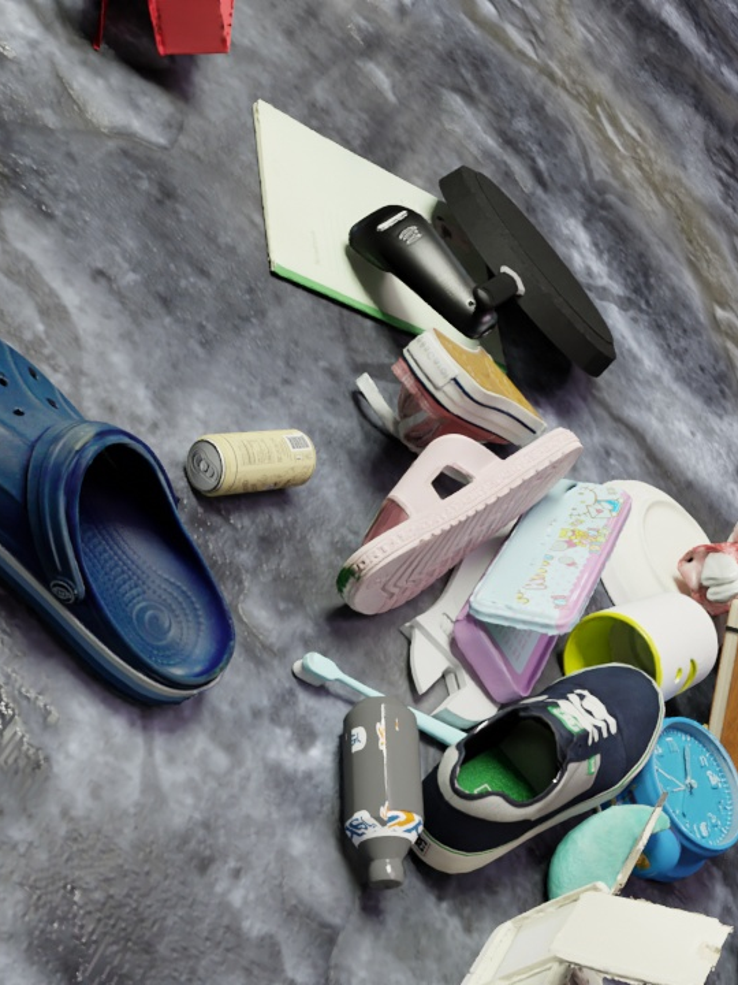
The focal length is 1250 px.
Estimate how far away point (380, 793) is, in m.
0.71
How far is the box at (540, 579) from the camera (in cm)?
91.6
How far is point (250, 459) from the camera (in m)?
0.78
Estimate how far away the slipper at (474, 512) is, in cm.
86.6
